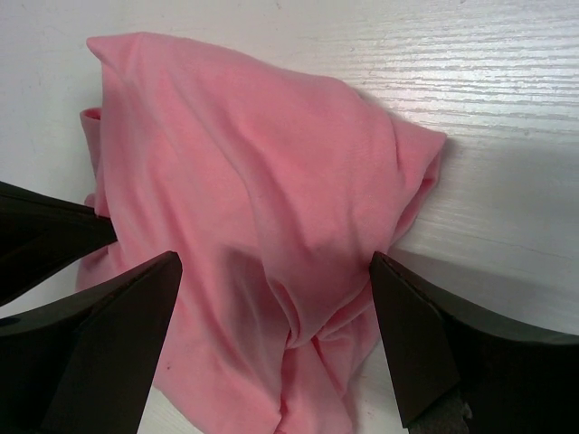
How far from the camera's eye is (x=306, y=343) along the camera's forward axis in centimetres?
16.4

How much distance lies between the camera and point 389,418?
0.181 meters

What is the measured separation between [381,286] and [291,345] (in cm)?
5.6

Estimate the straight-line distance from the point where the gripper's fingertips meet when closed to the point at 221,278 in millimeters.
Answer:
39

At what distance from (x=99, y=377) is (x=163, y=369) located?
0.125 metres

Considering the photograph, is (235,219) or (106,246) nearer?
(235,219)

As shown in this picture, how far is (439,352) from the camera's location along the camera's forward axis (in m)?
0.084

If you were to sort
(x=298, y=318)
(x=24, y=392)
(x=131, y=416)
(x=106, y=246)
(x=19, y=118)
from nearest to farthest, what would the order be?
(x=24, y=392)
(x=131, y=416)
(x=298, y=318)
(x=106, y=246)
(x=19, y=118)

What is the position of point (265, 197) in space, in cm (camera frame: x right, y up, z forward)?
(-1.0, 1.0, 14.8)

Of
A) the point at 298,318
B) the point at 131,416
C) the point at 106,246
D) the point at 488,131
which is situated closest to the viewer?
the point at 131,416

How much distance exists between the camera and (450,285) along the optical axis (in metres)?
0.153

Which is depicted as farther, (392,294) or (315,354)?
(315,354)

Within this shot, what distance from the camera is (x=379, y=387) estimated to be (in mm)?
181

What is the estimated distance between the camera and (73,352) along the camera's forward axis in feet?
0.252

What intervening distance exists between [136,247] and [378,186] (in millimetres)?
146

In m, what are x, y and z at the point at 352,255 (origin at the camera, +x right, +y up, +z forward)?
(0.025, -0.013, 0.144)

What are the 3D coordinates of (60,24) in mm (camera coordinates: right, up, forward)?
(-173, 149, 264)

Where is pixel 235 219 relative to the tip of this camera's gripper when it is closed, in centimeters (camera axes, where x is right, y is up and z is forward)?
(-1.9, 1.8, 1.8)

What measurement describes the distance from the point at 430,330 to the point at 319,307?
6.5cm

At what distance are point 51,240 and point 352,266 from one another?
17.0 centimetres

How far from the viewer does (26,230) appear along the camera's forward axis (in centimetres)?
18.8

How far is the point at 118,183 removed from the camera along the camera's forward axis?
20.7cm

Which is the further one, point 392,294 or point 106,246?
point 106,246

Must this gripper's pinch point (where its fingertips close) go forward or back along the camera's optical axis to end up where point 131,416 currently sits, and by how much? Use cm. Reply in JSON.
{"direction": "back", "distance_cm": 4.3}

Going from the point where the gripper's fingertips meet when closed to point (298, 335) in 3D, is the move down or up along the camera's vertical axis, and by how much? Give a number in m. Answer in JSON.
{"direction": "down", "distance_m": 0.035}

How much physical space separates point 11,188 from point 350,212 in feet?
0.607

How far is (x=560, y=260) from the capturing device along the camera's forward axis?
0.131 m
